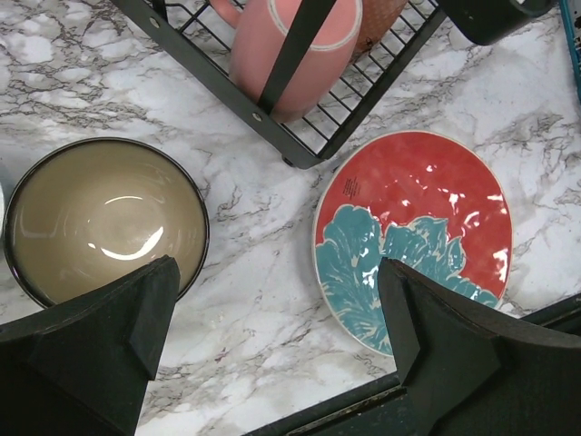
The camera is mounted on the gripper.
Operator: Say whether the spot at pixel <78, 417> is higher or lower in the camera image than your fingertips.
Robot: lower
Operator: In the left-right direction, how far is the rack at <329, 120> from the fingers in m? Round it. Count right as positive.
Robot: 0.04
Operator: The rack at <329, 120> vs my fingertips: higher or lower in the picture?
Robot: higher
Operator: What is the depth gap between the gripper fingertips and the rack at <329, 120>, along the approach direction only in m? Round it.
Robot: 0.21
